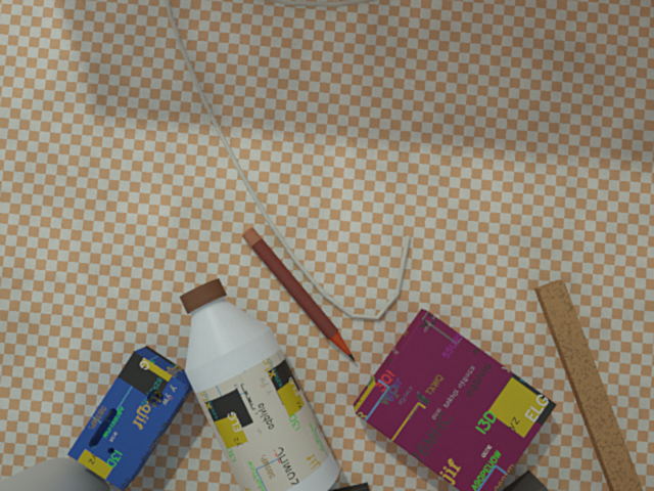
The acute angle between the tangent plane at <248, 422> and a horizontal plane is 2 deg.
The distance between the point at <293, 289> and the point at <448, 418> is 142 millimetres.
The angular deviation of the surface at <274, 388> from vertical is 49 deg.
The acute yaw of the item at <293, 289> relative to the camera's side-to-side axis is 50 deg.
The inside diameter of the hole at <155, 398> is 12 millimetres.
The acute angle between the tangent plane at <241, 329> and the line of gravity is 39 deg.
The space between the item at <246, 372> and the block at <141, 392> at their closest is 5 millimetres.
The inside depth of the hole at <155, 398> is 9 millimetres.
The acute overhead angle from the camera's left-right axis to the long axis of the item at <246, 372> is 64 deg.
